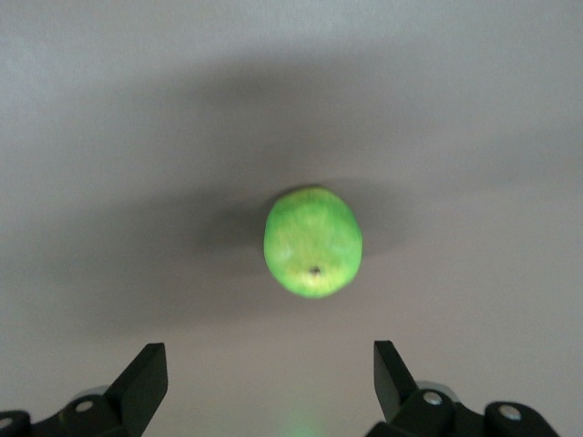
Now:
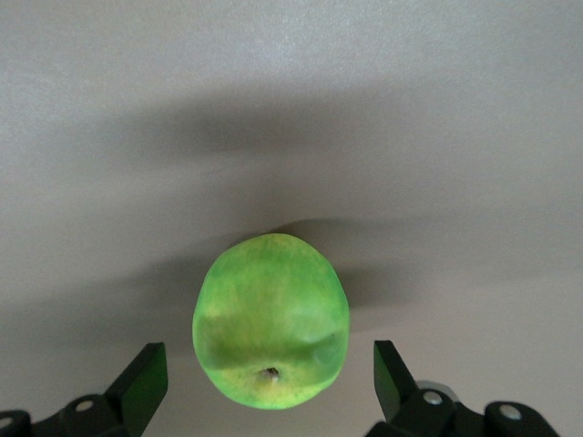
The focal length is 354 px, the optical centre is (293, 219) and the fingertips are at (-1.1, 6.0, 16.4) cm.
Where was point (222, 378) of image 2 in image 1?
[285, 273]
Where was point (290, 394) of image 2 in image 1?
[326, 285]
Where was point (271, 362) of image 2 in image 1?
[316, 264]
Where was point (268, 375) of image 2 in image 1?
[313, 273]
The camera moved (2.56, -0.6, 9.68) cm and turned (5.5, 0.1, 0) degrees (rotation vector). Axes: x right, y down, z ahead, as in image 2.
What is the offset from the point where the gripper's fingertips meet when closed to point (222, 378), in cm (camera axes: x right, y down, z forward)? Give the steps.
In image 1: (285, 273)
Lens distortion: small
With the camera's turn undone = (285, 273) rotated by (-5.5, -0.1, 0) degrees = (284, 308)
Parallax in y = 308 − 378 = -70 px
Pixels from centre = 308 − 219 = 89 px
Depth = (focal length × move down − pixels from centre × move ahead) / parallax = (354 × (-0.6) − 89 × 9.68) / (-70) = (-212.4 − 861.52) / (-70) = -1073.92 / (-70) = 15.3 cm
Right of the camera = (x − centre x) × depth / focal length = (222 − 293) × 15.3 / 354 = -3.1 cm
Down from the camera = (y − centre y) × depth / focal length = (378 − 219) × 15.3 / 354 = 6.9 cm
Offset = (right, down, depth) − fingertips = (-3.1, 6.9, 15.3) − (-1.1, 6.0, 16.4) = (-2.0, 0.9, -1.1) cm
Between the fingers? maybe
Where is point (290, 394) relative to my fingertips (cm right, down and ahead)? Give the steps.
In image 1: (326, 285)
Lens distortion: small
With the camera's turn undone = (326, 285) rotated by (-5.5, -0.1, 0) degrees = (326, 321)
Parallax in y = 321 − 394 = -73 px
Pixels from centre = 321 − 219 = 102 px
Depth = (focal length × move down − pixels from centre × move ahead) / parallax = (354 × (-0.6) − 102 × 9.68) / (-73) = (-212.4 − 987.36) / (-73) = -1199.76 / (-73) = 16.4 cm
Right of the camera = (x − centre x) × depth / focal length = (290 − 293) × 16.4 / 354 = -0.1 cm
Down from the camera = (y − centre y) × depth / focal length = (394 − 219) × 16.4 / 354 = 8.1 cm
Offset = (right, down, depth) − fingertips = (-0.1, 8.1, 16.4) − (-1.1, 6.0, 16.4) = (1.0, 2.1, 0.0) cm
Between the fingers? no
